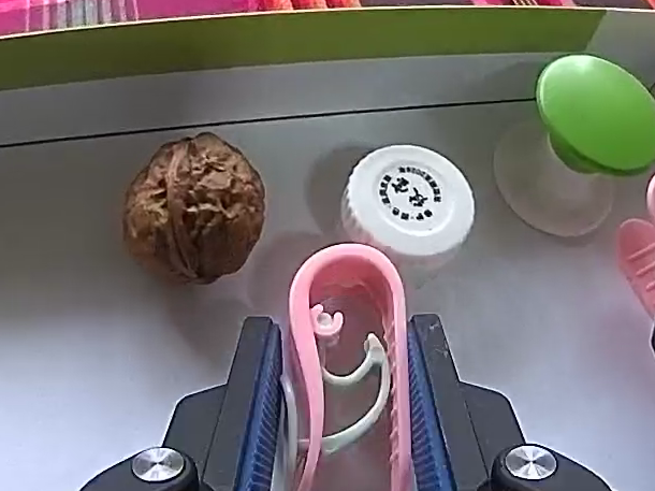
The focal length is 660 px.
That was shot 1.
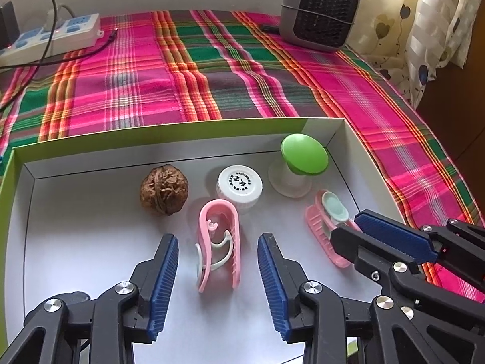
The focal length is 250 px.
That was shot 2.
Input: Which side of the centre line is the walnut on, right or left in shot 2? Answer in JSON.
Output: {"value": "left"}
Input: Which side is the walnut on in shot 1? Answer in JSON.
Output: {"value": "left"}
